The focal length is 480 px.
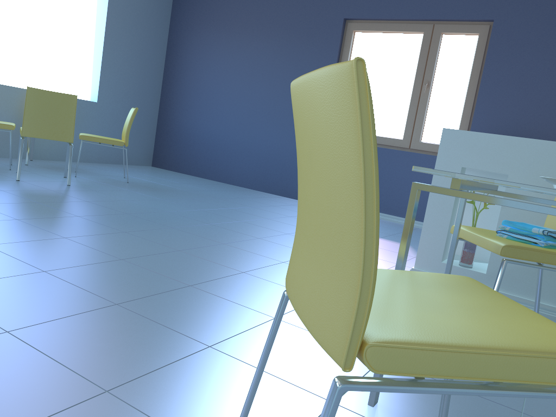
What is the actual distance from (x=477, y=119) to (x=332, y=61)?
163cm

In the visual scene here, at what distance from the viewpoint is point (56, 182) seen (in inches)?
150

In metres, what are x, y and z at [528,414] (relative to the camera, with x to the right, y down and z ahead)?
(0.66, 0.54, 1.27)

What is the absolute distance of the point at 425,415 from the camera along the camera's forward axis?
1.17 metres

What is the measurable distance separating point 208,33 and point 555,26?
3.77m

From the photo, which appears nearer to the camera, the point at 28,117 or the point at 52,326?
the point at 52,326

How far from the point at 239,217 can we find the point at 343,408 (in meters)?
2.52

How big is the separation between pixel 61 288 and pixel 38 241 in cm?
61

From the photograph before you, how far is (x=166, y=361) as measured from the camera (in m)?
1.23

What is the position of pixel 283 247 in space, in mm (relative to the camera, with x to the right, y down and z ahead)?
(30, 229, 2796)

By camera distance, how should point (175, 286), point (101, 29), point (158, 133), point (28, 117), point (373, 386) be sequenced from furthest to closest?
1. point (158, 133)
2. point (101, 29)
3. point (28, 117)
4. point (175, 286)
5. point (373, 386)

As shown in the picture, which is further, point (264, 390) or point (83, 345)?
point (83, 345)

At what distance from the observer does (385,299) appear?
776mm

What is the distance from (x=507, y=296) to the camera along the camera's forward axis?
7.53 feet

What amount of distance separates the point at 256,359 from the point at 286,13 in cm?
482

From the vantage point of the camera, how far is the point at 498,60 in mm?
4290

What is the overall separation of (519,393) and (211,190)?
4483 millimetres

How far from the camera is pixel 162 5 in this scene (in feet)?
20.1

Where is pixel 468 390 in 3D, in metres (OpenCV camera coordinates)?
(0.25, 0.23, 0.62)

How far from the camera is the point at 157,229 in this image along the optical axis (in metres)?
2.73

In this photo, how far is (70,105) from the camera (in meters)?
3.67

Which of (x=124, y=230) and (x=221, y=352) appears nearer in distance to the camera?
(x=221, y=352)

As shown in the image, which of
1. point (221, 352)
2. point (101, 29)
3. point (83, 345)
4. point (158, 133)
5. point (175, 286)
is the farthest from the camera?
point (158, 133)
